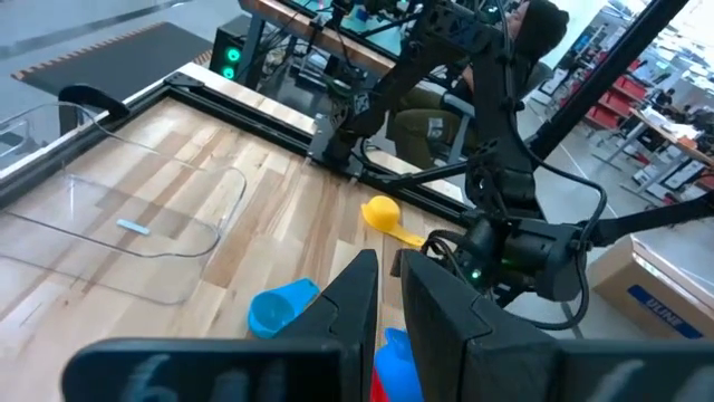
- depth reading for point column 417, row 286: 8.4 centimetres
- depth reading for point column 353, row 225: 68.5 centimetres
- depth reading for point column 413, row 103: 200.4 centimetres
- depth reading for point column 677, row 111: 468.4 centimetres
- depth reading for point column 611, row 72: 62.4 centimetres
